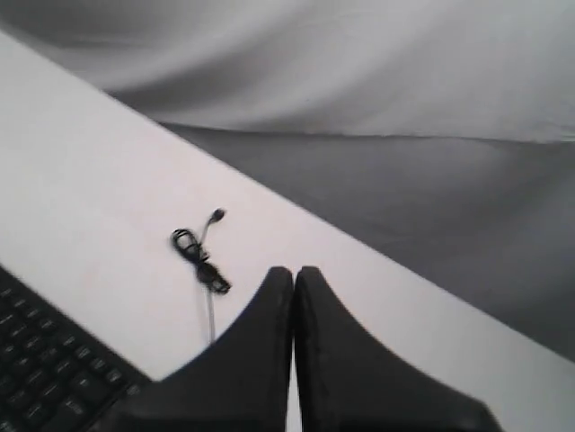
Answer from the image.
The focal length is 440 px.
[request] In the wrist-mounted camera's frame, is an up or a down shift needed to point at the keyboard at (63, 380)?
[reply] down
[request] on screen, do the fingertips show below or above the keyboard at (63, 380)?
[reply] above
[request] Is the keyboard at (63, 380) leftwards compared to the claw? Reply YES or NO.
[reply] YES
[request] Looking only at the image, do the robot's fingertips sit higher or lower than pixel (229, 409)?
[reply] higher
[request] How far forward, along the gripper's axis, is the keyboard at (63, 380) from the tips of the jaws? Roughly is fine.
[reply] ~20 cm
